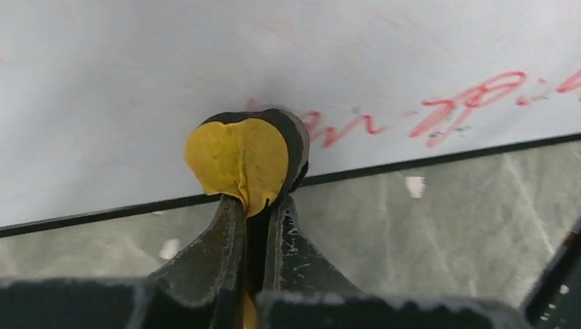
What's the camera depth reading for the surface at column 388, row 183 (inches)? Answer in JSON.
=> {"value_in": 7.6}
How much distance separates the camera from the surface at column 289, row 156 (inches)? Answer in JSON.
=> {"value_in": 4.9}
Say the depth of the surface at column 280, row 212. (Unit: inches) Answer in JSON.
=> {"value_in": 4.7}
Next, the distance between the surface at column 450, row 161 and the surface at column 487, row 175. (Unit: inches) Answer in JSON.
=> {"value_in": 0.8}
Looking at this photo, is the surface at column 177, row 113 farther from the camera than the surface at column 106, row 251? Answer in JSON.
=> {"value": false}
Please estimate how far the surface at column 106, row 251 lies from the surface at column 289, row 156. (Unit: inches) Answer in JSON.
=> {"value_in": 3.5}
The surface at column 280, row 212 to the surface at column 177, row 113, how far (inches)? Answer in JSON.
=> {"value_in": 2.0}
